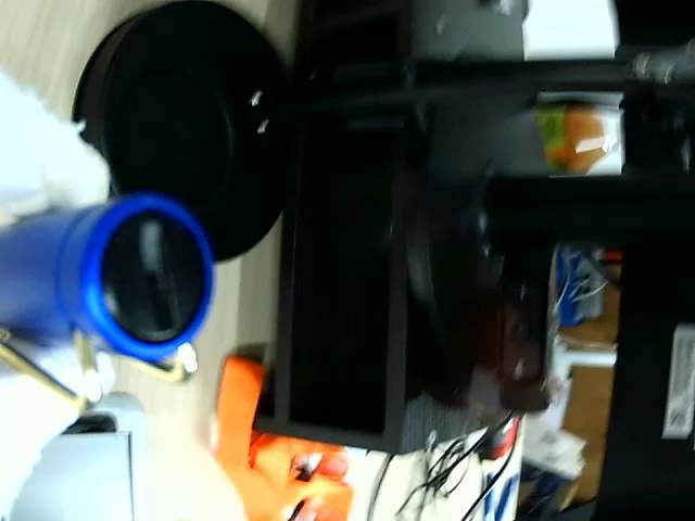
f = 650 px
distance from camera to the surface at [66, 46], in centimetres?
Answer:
about 23 centimetres
